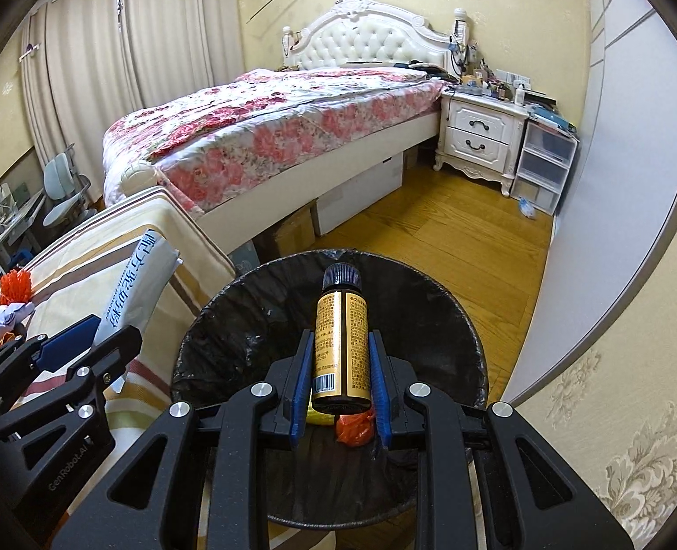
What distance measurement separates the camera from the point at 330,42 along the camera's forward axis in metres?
1.757

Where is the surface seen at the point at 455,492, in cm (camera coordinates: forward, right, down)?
(4.0, 2.5, 4.7)

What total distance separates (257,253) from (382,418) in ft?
3.316

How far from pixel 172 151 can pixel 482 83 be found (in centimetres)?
176.8

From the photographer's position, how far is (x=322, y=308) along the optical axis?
11.9cm

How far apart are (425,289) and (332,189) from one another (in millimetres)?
914

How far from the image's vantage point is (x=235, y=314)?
0.875 ft

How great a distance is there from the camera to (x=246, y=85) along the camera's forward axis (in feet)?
5.310

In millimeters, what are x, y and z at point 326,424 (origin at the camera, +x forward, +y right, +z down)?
(262, -13, 161)

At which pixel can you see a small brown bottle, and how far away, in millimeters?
(340, 340), 105 millimeters

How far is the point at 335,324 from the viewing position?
0.361 ft

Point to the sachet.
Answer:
[130, 287]

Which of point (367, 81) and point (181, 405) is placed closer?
point (181, 405)

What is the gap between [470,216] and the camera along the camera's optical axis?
1.266 metres

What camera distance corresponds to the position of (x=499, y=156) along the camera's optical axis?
49.85 inches

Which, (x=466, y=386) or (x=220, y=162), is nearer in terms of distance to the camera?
(x=466, y=386)

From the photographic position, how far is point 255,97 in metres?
0.787

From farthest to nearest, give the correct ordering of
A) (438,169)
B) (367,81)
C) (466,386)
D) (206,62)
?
1. (206,62)
2. (438,169)
3. (367,81)
4. (466,386)

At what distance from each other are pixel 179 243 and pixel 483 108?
1.595 m
